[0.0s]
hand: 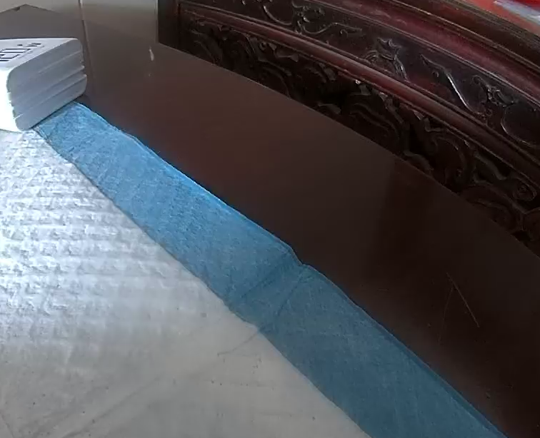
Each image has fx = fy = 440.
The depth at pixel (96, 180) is 19 centimetres.
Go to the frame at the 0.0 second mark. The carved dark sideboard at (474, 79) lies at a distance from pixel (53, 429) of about 44 centimetres.
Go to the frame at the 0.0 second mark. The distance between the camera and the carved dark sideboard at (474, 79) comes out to 39 centimetres.
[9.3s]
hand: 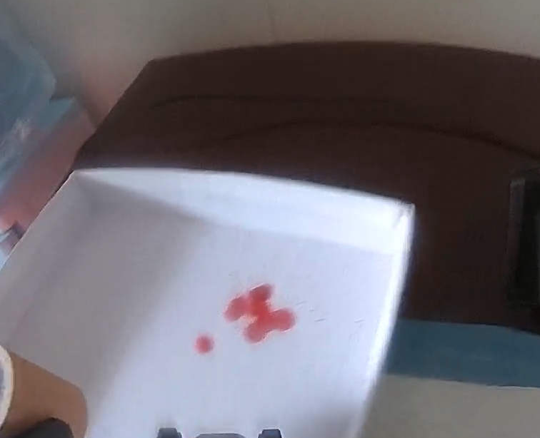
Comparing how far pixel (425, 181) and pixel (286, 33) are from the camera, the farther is pixel (286, 33).
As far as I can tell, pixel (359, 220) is 25 centimetres from the camera.
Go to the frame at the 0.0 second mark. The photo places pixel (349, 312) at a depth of 15 centimetres.
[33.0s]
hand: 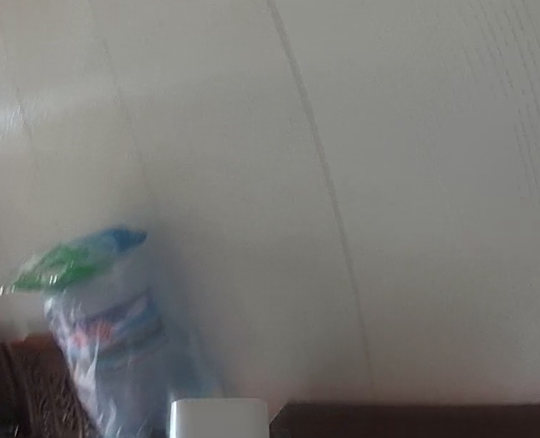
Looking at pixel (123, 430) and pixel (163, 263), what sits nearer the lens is pixel (123, 430).
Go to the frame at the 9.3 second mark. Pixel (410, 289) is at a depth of 24 centimetres.
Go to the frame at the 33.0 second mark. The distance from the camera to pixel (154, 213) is 90 centimetres.
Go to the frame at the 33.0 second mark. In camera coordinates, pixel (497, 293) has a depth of 61 centimetres.
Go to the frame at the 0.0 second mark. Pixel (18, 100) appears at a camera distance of 22 centimetres.
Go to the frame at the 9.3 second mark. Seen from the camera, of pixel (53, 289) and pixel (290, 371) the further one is pixel (53, 289).
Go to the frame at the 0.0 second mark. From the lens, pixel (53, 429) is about 10 centimetres away.
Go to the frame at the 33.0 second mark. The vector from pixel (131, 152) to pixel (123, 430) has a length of 57 centimetres.
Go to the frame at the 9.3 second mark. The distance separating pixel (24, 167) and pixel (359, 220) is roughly 50 centimetres.
